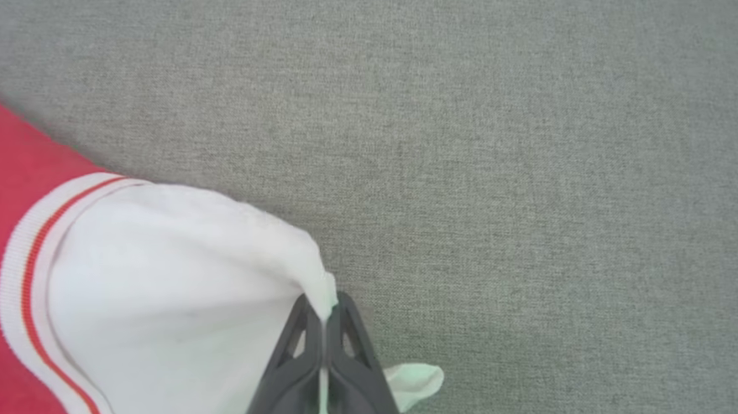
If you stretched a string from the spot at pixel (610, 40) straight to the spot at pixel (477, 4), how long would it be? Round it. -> Around 3 in.
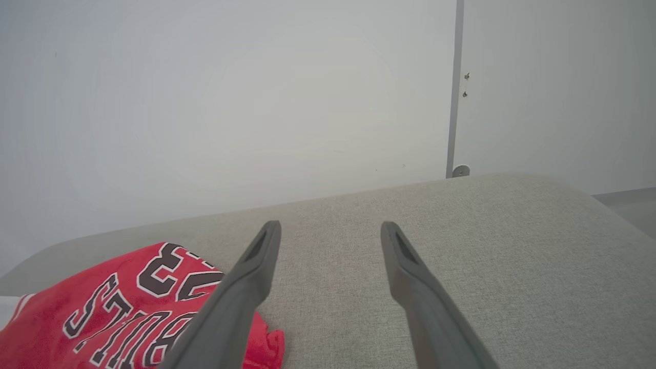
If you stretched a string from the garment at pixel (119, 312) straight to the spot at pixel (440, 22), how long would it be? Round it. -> Around 25 in.
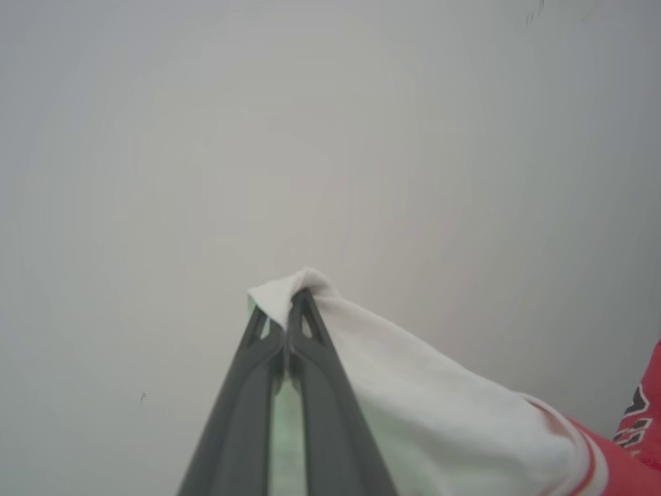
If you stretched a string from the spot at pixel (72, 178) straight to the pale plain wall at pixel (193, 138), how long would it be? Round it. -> Around 5 in.
